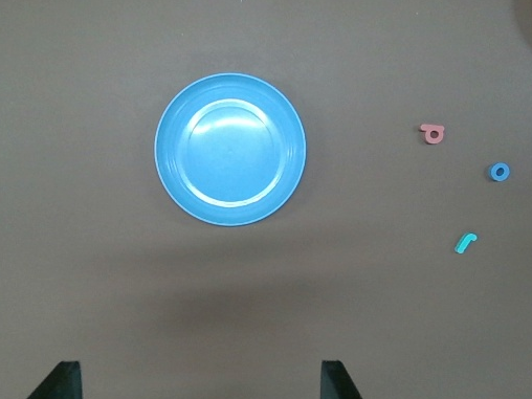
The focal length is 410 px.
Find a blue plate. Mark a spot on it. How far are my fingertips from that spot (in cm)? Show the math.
Where the fingertips would meet: at (202, 369), depth: about 16.4 cm
Blue plate: at (230, 146), depth: about 54.6 cm
Forward = object depth - fingertip depth = 54.6 - 16.4 = 38.2 cm
Right of the fingertips: about 1.4 cm
Down from the fingertips: about -15.6 cm
Straight-line distance = sqrt(forward^2 + right^2 + down^2) = sqrt(38.2^2 + 1.4^2 + (-15.6)^2) = 41.3 cm
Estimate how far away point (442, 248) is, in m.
0.571
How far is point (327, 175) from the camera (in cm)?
55.6
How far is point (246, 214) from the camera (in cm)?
55.0
